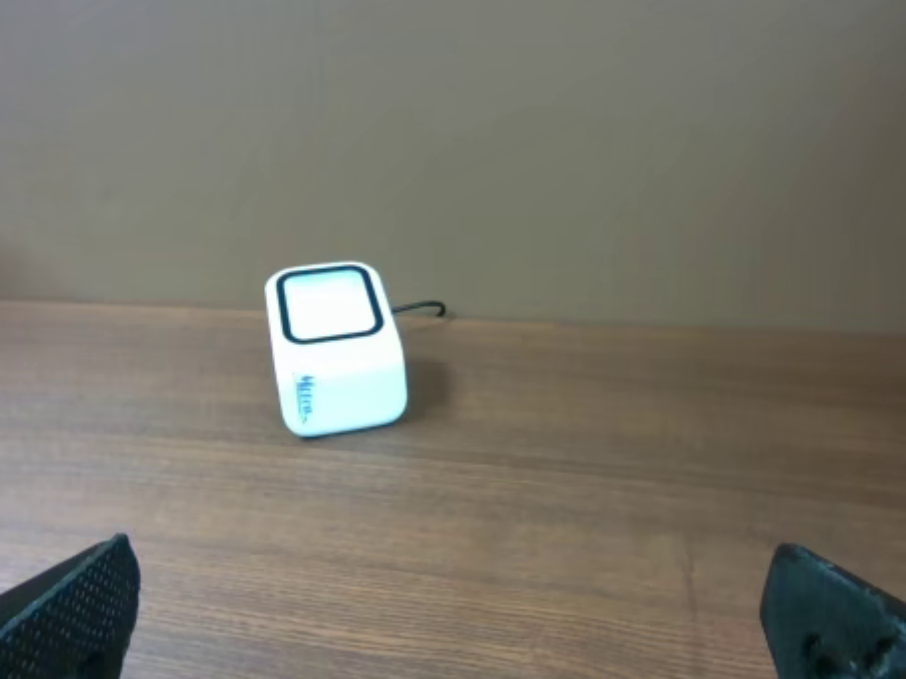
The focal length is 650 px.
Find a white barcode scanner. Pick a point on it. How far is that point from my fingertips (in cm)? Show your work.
Where the fingertips would meet: at (449, 575), depth ≈ 9.5 cm
White barcode scanner: at (333, 335), depth ≈ 46.1 cm
Forward = object depth − fingertip depth = 46.1 − 9.5 = 36.6 cm
Right of the fingertips ≈ -8.2 cm
Down from the fingertips ≈ -3.6 cm
Straight-line distance = √(forward² + right² + down²) = √(36.6² + (-8.2)² + (-3.6)²) = 37.7 cm
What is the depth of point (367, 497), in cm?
40.1
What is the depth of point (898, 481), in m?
0.405
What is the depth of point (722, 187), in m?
0.555
